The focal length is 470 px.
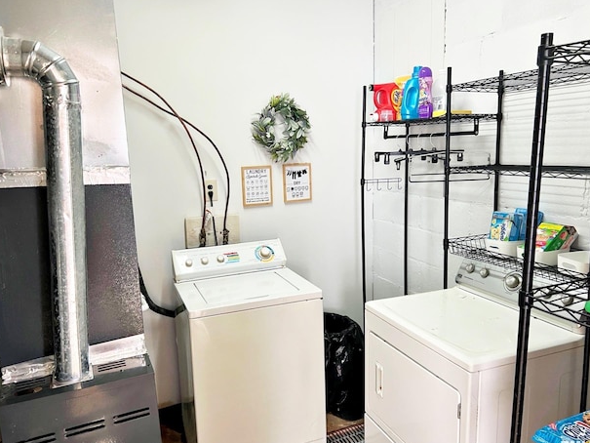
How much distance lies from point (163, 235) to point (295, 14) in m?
1.41

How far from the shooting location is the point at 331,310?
9.52 feet

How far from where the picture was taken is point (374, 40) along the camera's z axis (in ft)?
9.07

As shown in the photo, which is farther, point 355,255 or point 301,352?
point 355,255

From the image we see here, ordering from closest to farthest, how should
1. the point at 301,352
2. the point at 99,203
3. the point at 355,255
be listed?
the point at 99,203 → the point at 301,352 → the point at 355,255

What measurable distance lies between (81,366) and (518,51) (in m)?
1.94

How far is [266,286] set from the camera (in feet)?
7.16

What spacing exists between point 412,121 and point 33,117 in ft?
4.91

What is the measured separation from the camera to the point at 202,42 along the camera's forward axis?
7.96 feet

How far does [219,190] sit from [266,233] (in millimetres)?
370

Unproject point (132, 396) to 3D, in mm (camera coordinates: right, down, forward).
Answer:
(-493, 530, 1416)

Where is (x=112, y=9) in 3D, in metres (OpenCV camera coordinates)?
(-0.57, -0.66, 1.46)

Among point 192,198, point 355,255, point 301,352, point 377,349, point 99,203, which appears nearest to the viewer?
point 99,203

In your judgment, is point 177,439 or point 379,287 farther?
point 379,287

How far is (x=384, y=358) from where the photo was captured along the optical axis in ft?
5.57

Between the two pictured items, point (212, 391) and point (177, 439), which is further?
point (177, 439)

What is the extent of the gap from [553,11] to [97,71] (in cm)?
160

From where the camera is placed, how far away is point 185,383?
220cm

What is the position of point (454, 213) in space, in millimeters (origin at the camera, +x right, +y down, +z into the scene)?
(772, -40, 2250)

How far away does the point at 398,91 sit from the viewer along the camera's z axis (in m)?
2.26

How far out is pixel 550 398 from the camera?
57.1 inches

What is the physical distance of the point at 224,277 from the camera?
236cm

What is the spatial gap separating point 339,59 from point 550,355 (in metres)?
1.95
